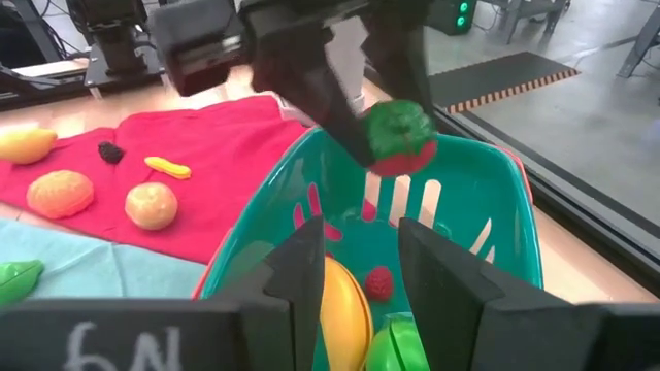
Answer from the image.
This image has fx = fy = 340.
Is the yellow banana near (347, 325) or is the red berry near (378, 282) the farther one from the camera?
The red berry
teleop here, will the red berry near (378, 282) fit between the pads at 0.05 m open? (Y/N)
Y
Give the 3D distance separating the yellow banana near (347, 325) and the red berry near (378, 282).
0.055 m
